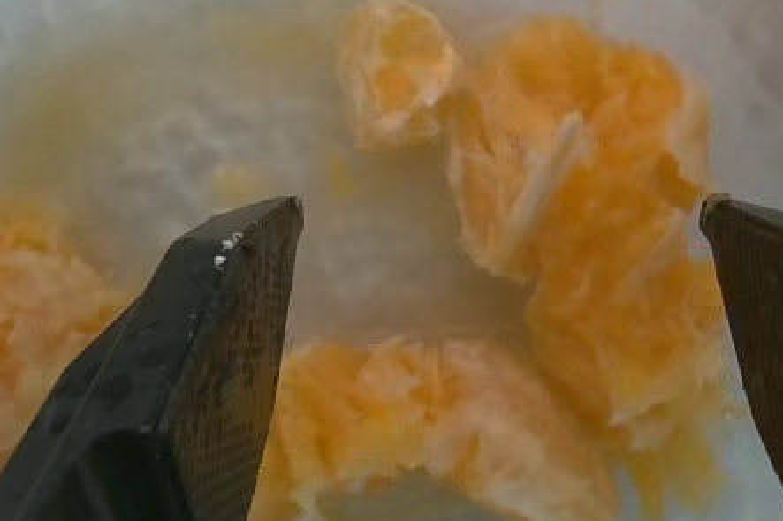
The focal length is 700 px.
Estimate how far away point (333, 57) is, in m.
0.12
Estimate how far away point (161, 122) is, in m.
0.12
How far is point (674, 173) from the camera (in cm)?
10.7
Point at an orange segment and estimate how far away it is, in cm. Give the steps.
Pixel: (396, 67)
Edge pixels: (377, 147), (413, 3)
Size in the image = sqrt((413 - 377)^2 + (147 - 3)^2) = 148 px
Physical size ≈ 2.5 cm
Depth = focal length * physical size / size in the image = 700 * 2.5 / 148 = 11.8 cm
